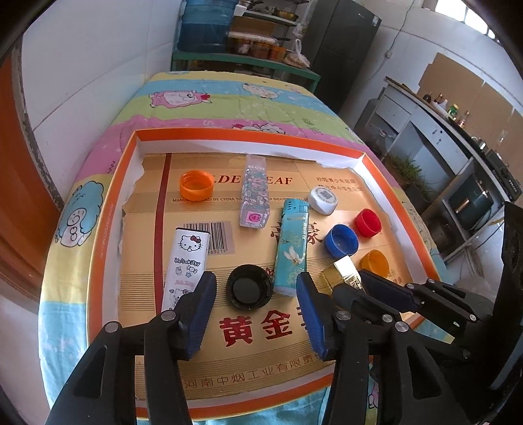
To grasp the teal lighter near column 291, row 256, what opening width is needed in metres? No need to be exact. -> About 0.02 meters.
Say how far the teal lighter near column 291, row 256 is from the orange cap near column 196, row 183. Measure in metres. No need to be exact. -> About 0.10 meters.
